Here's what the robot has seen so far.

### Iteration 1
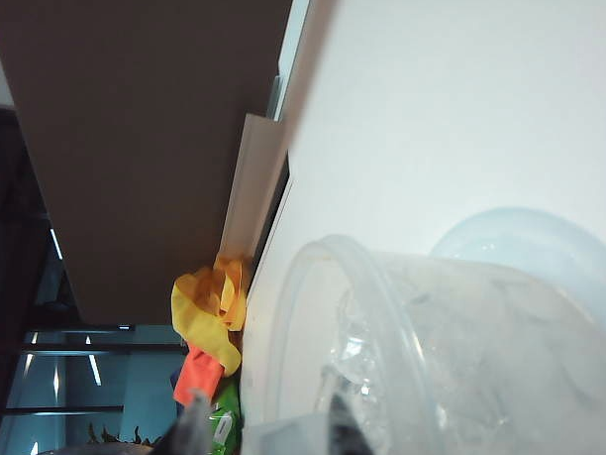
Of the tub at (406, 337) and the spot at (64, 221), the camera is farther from the spot at (64, 221).
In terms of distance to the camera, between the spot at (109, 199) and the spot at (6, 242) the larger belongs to the spot at (6, 242).

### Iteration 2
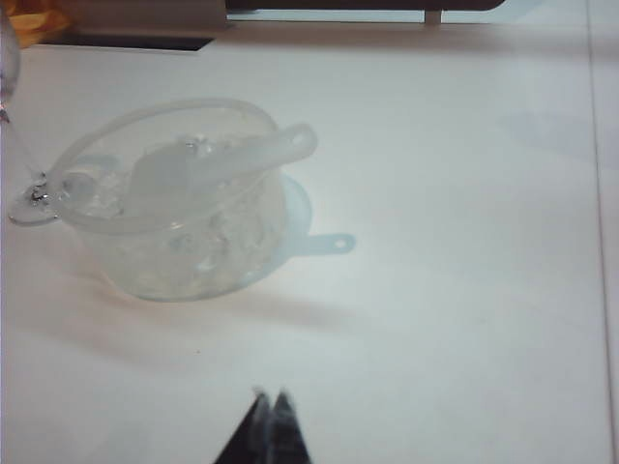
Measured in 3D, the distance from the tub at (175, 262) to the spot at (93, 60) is fifty-five centimetres.
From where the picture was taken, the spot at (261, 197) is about twenty-nine centimetres away.
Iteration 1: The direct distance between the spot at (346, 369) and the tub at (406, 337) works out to nine centimetres.
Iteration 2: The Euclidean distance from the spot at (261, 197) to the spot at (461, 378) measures sixteen centimetres.
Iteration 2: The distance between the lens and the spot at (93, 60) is sixty-eight centimetres.
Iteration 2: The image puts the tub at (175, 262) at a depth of twenty-eight centimetres.
